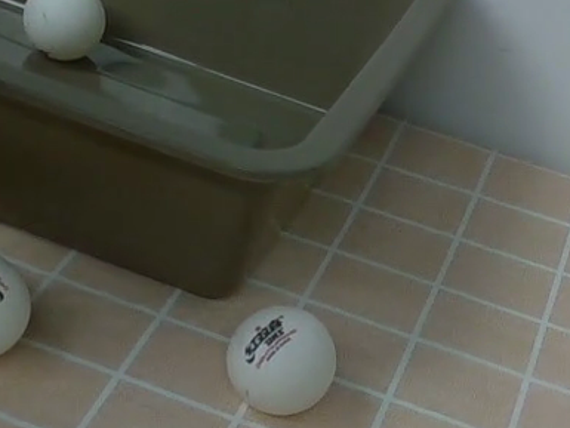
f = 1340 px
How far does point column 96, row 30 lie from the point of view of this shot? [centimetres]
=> 67 centimetres
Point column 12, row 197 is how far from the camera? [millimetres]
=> 545 millimetres
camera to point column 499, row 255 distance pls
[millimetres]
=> 607 millimetres
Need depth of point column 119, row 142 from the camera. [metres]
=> 0.49 metres
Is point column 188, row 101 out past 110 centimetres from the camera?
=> no
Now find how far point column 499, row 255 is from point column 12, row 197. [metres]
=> 0.22 metres
